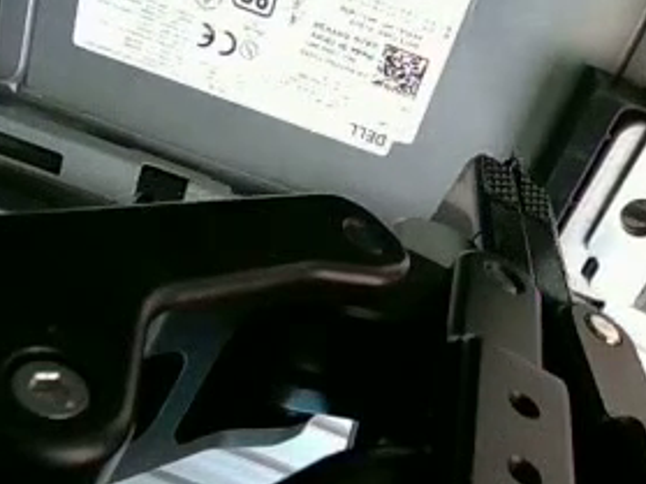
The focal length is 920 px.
Input: What's the range from the camera to point (441, 17)? I need it in millimetres.
Output: It's 193 millimeters away.
Input: I'm wondering how far point (441, 299) is from point (512, 105). I need it in millimetres.
Output: roughly 92 millimeters
Input: depth from camera for point (512, 105)
I need it in millimetres.
Output: Its depth is about 200 millimeters.
Input: Along the viewing direction, how far away is point (357, 163)? I need it in millimetres.
Output: 213 millimeters.
Input: So how far away from us is point (450, 265) in this picture? I need it in millimetres.
Output: Close to 133 millimeters.
Input: closest to cam between point (441, 299) and point (635, 167)?
Output: Pretty sure it's point (441, 299).
Input: Using depth, how far is point (635, 167) from point (336, 54)? I need it in millimetres.
Output: approx 68 millimeters
